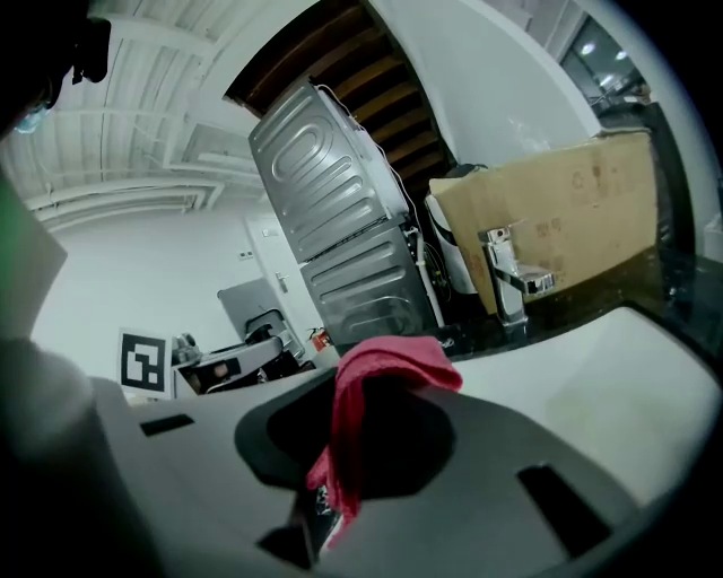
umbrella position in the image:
can't see any umbrella
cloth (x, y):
[354, 393]
